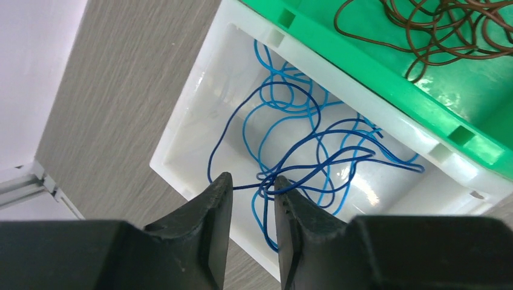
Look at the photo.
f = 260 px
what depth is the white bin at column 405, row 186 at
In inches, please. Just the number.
7.5
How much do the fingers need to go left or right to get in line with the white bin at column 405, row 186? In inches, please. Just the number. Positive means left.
-4.4
